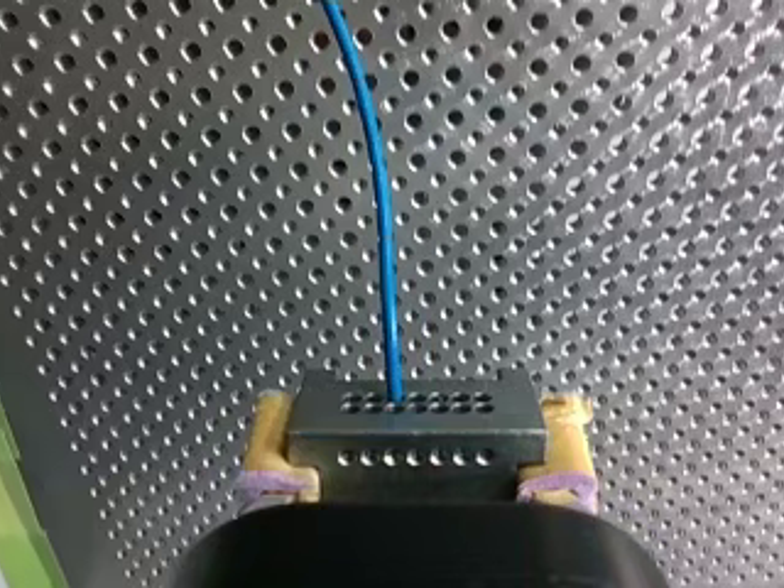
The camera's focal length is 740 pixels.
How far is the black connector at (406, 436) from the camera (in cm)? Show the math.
Physical size: about 3.9 cm
Edges: (287, 436), (542, 436)
Size in the image = 542 - 287 = 255 px
Depth = focal length * physical size / size in the image = 740 * 3.9 / 255 = 11.3 cm
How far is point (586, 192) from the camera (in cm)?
37.9
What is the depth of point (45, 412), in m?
0.46
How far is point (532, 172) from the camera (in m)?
0.37
